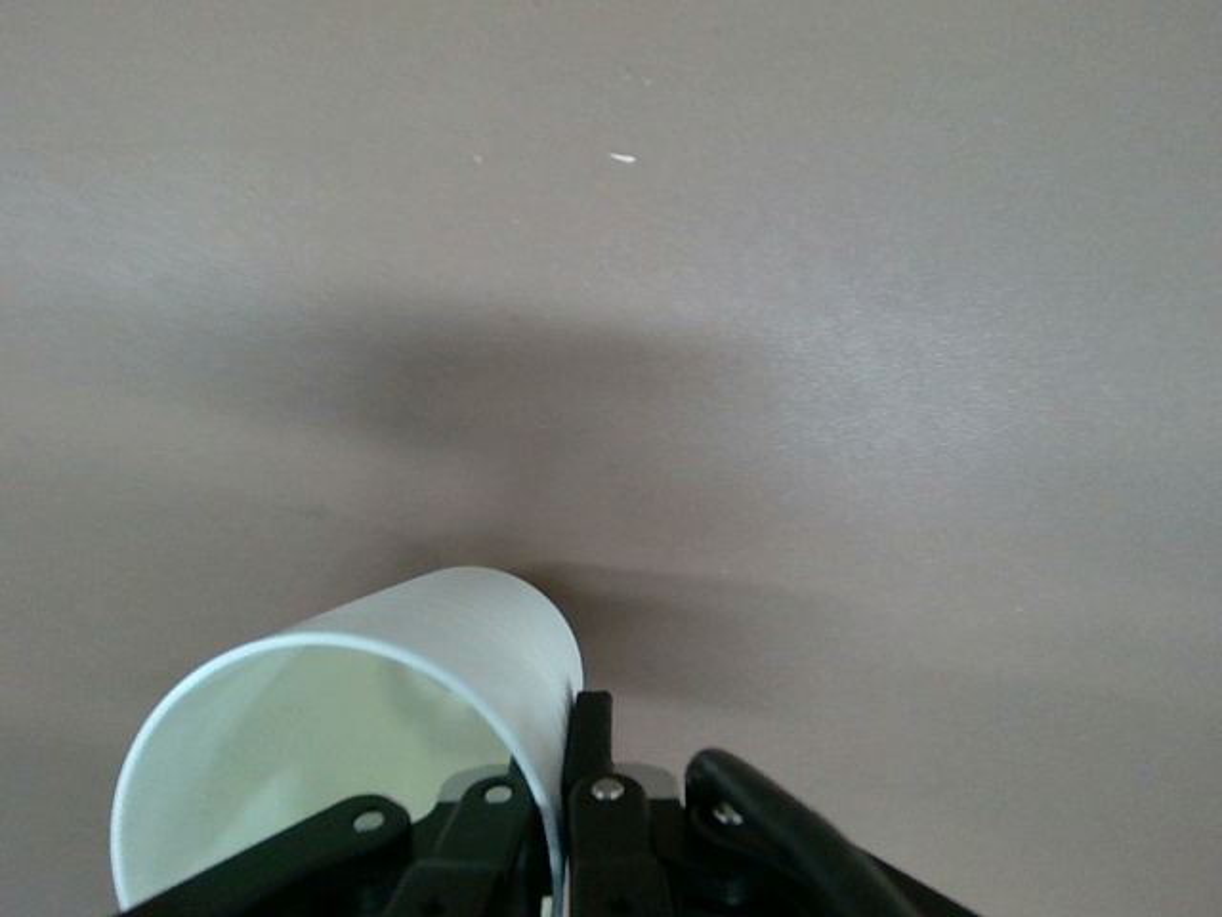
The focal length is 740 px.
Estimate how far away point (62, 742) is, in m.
0.227
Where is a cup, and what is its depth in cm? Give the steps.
Position in the image: (440, 677)
Opposite edges: (135, 739), (563, 737)
Apparent size = √((563 − 135)² + (739 − 737)²) = 428 px
Physical size ≈ 6.9 cm
Distance from the camera = focal length × physical size / apparent size = 740 × 6.9 / 428 = 11.9 cm
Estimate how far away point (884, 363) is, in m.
0.195
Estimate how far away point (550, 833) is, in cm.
11.6
